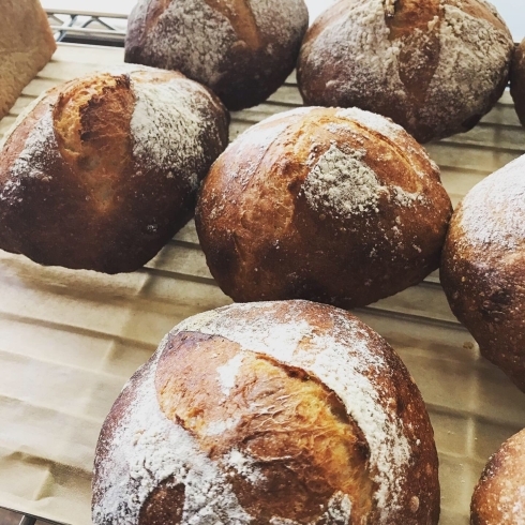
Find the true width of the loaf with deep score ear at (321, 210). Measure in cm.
19.0 centimetres
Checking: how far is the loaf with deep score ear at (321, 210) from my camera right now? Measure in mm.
671 millimetres
